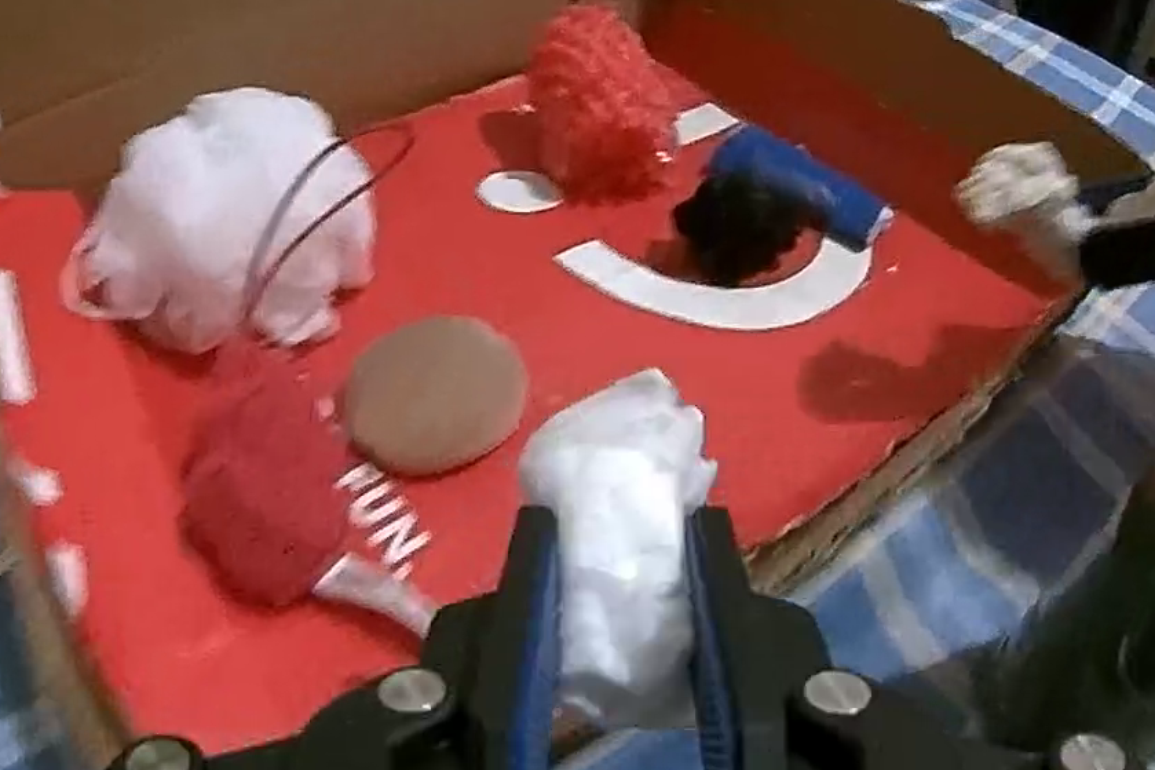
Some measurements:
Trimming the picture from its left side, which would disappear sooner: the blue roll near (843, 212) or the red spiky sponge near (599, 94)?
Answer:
the red spiky sponge
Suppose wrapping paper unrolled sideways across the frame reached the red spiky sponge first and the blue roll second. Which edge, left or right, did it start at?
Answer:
left
